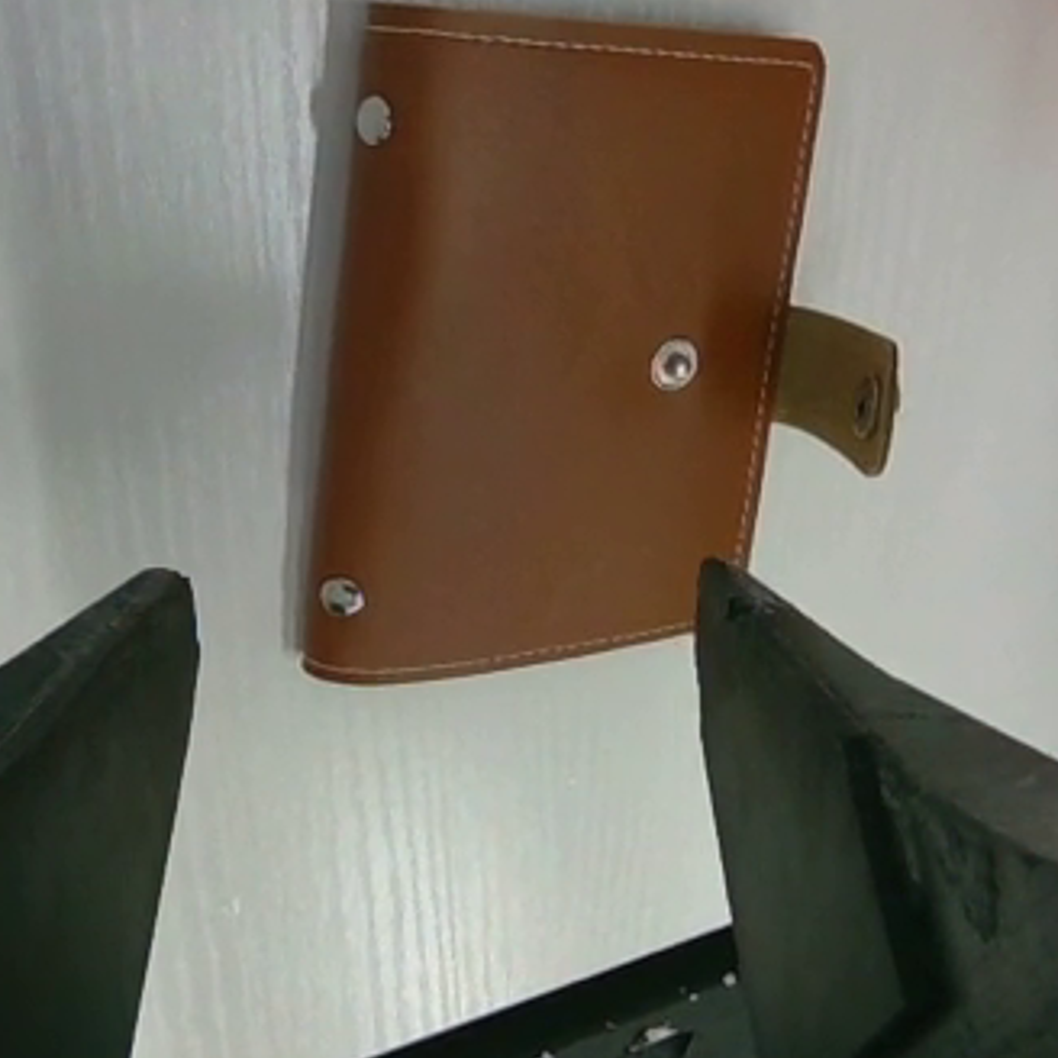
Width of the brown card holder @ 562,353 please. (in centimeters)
8.6 centimeters

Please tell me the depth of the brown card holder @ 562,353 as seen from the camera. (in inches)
7.7 inches

